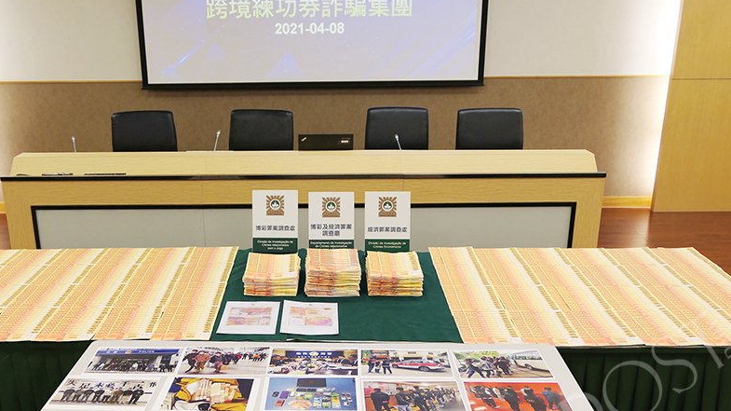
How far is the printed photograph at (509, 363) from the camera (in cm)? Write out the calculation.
Endpoints: (458, 368), (548, 368)
Real span ≈ 29.5 cm
Span in pixels = 548 − 458 = 90 px
Focal length ≈ 730 px
Depth = focal length × real span / span in pixels = 730 × 29.5 / 90 = 239.3 cm
